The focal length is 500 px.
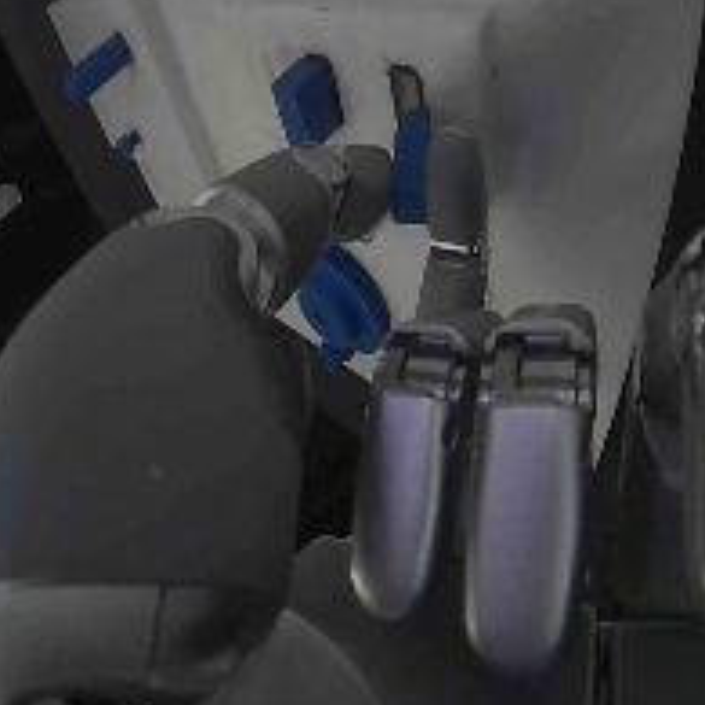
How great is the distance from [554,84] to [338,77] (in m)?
0.071

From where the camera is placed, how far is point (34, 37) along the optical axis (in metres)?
0.397

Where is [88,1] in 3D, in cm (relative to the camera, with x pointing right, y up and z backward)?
(-15.3, 15.8, -22.6)

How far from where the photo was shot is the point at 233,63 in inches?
7.17

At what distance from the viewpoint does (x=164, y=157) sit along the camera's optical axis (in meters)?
0.284

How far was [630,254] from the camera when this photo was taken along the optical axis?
0.418 feet

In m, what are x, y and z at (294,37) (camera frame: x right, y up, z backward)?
(-0.019, 0.085, -0.150)

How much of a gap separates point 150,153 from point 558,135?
0.270m

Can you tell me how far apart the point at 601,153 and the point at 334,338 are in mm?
169

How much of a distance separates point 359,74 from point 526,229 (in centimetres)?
6.7

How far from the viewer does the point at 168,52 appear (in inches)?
8.70

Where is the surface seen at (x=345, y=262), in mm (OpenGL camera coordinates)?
(-4, 35, -232)

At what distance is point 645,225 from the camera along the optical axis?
4.66 inches

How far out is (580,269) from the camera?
145 millimetres

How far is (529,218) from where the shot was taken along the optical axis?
14.6cm

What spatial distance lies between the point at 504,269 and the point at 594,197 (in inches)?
1.88

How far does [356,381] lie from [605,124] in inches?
10.81

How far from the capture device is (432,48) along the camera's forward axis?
0.120 m
